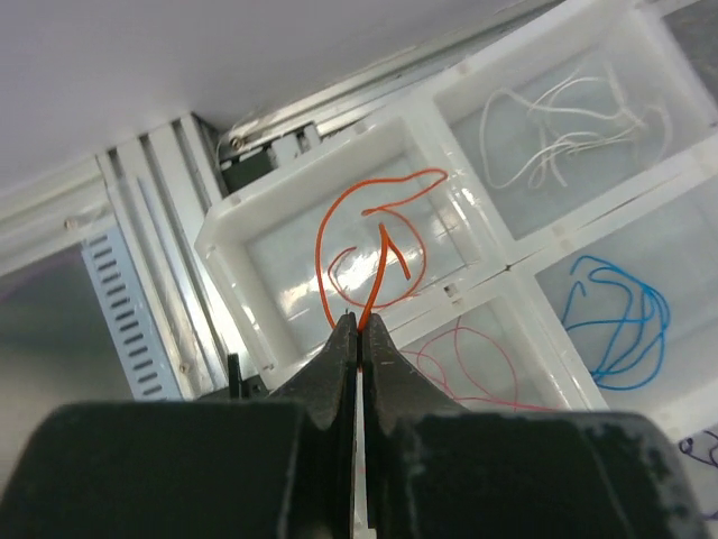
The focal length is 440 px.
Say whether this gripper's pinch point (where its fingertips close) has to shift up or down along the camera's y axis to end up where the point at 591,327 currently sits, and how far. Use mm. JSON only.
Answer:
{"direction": "down", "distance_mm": 22}

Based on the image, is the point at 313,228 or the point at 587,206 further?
the point at 313,228

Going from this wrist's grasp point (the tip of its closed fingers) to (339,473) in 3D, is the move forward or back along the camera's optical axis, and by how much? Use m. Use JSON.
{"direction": "back", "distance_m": 0.095}

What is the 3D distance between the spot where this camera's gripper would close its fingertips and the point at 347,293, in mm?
189

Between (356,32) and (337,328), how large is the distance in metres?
0.281

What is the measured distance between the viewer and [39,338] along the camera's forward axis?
1.201ft

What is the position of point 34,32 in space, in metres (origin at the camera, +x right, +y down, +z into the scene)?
(-0.174, -0.125, 0.228)

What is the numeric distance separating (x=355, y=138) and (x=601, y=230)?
0.500 ft

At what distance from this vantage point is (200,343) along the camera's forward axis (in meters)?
0.349

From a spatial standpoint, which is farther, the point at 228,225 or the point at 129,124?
the point at 129,124

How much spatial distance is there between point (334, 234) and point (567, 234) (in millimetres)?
167

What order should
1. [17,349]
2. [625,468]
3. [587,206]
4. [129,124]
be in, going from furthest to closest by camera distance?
[17,349], [129,124], [587,206], [625,468]

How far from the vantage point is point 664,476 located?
0.101 feet

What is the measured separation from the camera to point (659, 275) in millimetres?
316

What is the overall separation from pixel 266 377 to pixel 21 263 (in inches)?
9.82

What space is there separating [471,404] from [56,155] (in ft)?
1.220

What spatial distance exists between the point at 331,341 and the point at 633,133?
1.021 ft

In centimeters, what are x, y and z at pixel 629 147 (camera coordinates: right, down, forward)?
(19.4, -9.0, 32.1)

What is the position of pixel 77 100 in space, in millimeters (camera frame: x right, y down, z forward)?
(-192, -113, 290)

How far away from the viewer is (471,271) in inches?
10.03

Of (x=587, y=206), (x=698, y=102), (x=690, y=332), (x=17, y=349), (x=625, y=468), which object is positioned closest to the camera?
(x=625, y=468)

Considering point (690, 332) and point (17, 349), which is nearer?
point (690, 332)

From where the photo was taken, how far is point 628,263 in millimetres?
319

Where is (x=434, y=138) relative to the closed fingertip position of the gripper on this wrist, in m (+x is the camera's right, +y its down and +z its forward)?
(0.043, -0.098, 0.113)

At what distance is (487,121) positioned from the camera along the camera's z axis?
33.2cm

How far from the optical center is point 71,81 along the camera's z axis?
27.2cm

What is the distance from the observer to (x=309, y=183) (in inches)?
11.50
